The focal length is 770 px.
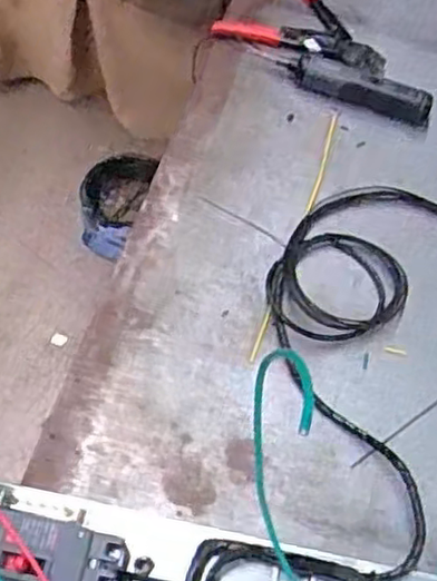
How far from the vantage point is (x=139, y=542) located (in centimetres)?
63.6

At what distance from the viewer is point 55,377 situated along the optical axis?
1.353m

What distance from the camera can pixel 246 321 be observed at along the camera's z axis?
29.85 inches

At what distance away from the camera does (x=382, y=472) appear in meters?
0.693

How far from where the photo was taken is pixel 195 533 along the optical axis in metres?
0.645

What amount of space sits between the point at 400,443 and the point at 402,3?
560mm

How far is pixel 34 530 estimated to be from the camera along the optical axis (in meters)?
0.579

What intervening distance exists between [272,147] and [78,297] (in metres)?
0.648

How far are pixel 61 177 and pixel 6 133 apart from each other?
15.6 centimetres

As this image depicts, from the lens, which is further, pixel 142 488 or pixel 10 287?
pixel 10 287

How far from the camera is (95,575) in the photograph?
0.582 meters

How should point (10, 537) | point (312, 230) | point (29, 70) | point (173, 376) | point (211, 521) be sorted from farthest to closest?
point (29, 70) → point (312, 230) → point (173, 376) → point (211, 521) → point (10, 537)

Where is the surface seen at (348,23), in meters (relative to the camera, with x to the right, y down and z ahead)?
(0.155, -0.319, 0.938)

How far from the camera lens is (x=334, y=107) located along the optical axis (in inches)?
34.60

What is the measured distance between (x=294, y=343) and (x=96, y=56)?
914mm

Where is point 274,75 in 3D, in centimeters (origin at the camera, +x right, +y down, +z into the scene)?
(6.4, -24.5, 89.0)

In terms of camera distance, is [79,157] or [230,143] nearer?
[230,143]

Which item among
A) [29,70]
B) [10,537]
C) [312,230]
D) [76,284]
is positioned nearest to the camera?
[10,537]

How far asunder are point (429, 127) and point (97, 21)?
0.742 meters

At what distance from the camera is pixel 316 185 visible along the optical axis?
0.826 metres

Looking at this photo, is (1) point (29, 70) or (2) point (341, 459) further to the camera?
(1) point (29, 70)

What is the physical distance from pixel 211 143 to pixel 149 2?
1.774ft

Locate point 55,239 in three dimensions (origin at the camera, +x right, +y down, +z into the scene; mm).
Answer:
(-310, -95, 1460)
